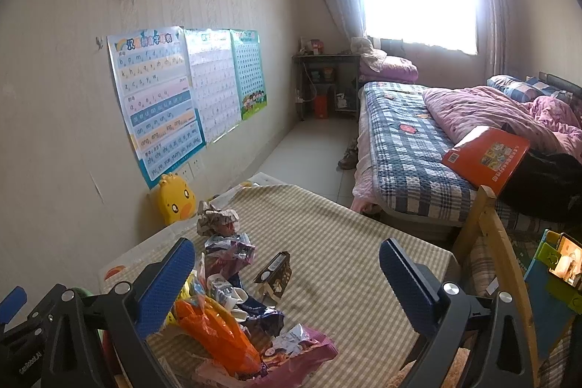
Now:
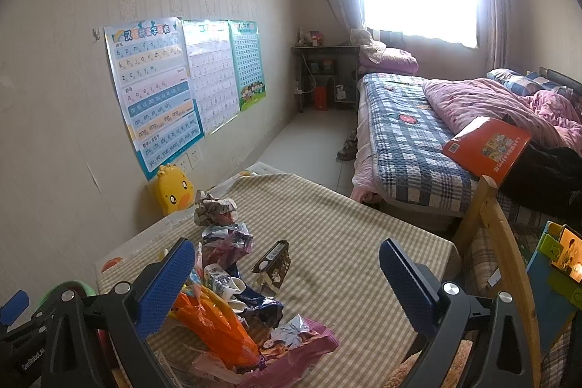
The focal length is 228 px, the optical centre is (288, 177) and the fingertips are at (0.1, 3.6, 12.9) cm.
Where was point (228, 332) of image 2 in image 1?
[231, 341]
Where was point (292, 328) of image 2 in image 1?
[292, 336]
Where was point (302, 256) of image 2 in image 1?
[303, 266]
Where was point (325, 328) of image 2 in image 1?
[324, 337]
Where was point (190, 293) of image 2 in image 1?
[194, 303]
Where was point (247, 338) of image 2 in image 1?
[249, 346]
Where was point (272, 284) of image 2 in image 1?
[273, 294]
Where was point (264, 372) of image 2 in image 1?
[265, 379]
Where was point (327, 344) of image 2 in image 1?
[326, 352]
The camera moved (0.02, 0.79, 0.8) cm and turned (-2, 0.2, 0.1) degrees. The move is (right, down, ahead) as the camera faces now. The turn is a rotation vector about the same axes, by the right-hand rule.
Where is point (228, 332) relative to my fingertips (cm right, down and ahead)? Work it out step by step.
Match in image 1: (231, 341)
Lens distortion: too large to triangulate
Depth by eye ≈ 17.7 cm
Right of the camera ≈ -5.8 cm
Down from the camera ≈ 15.0 cm
Offset = (right, down, depth) − fingertips = (-5.8, 15.0, 17.7) − (0.1, 3.6, 12.9) = (-5.9, 11.4, 4.8) cm
Between the fingers? no
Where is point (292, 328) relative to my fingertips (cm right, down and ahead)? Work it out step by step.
Match in image 1: (292, 336)
Lens distortion: too large to triangulate
Depth by eye ≈ 23.6 cm
Right of the camera ≈ 0.4 cm
Down from the camera ≈ 18.6 cm
Offset = (right, down, depth) − fingertips = (0.4, 18.6, 23.6) − (0.1, 3.6, 12.9) = (0.3, 15.0, 10.7) cm
Between the fingers? no
